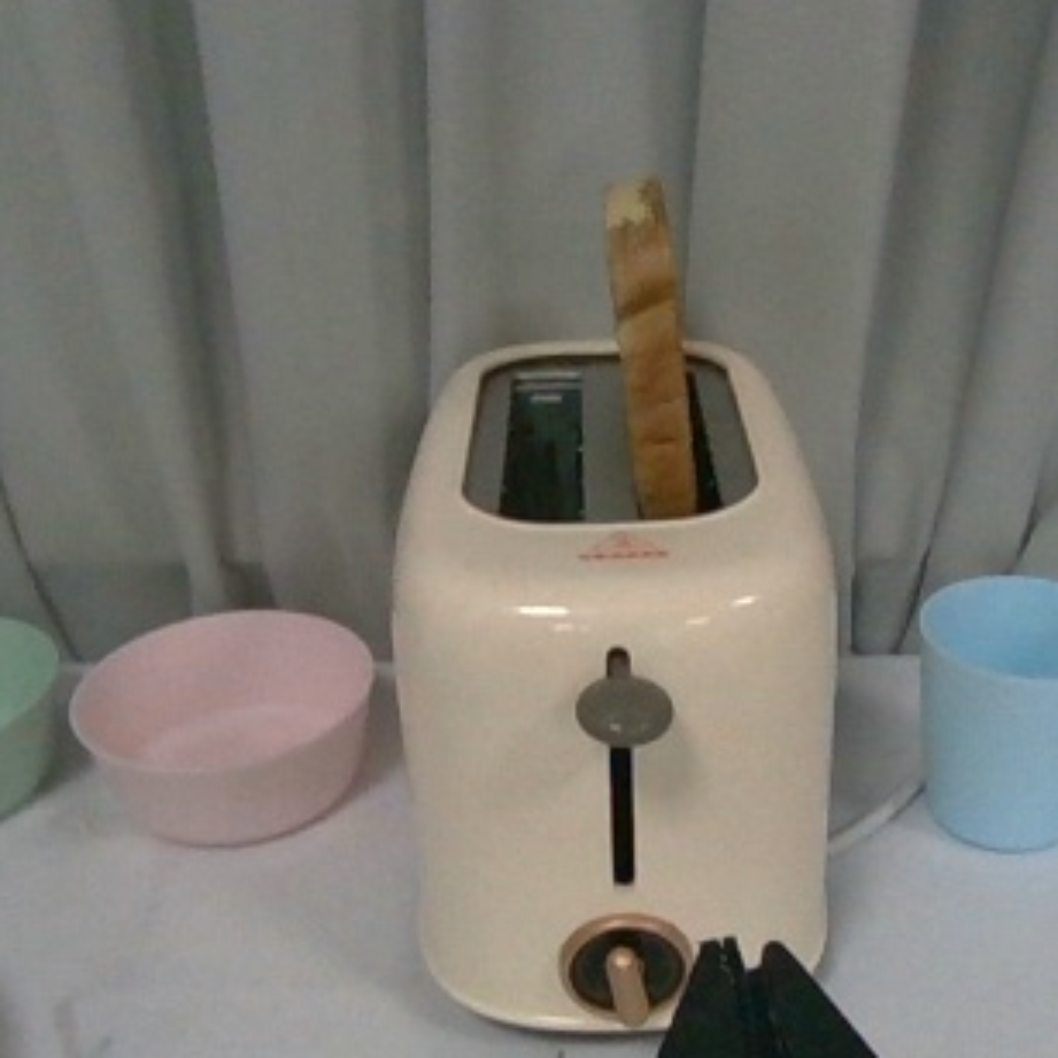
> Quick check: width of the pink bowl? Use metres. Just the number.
0.114
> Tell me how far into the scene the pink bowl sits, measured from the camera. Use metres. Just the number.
0.589
